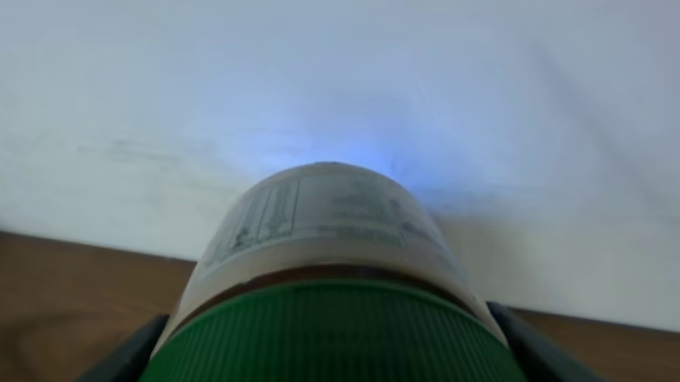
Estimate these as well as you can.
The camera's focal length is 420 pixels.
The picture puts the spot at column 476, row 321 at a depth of 0.07 m.
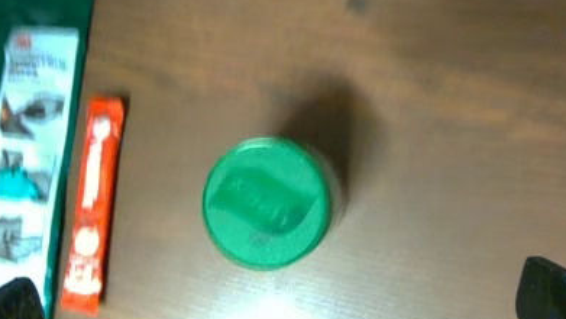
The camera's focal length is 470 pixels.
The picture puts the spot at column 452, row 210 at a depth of 0.30 m.
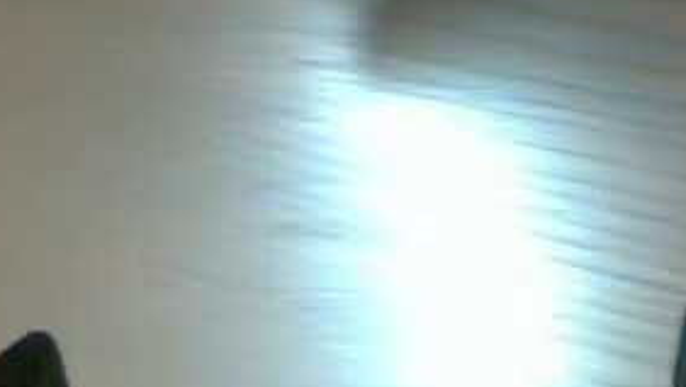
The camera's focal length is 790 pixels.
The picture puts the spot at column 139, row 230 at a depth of 0.16 m.
